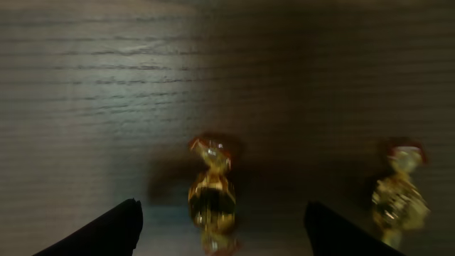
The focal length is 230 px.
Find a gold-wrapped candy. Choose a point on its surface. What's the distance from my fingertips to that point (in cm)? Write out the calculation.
Where the fingertips would meet: at (227, 201), depth: about 9.9 cm
Gold-wrapped candy: at (400, 209), depth: about 9.7 cm
Ahead = object depth - fingertip depth = 9.7 - 9.9 = -0.2 cm
Right of the fingertips: about 7.3 cm
Down from the fingertips: about 0.3 cm
Straight-line distance = sqrt(ahead^2 + right^2 + down^2) = sqrt((-0.2)^2 + 7.3^2 + 0.3^2) = 7.3 cm
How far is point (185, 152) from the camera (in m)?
0.109
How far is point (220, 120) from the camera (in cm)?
10.6
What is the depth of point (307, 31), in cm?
10.0
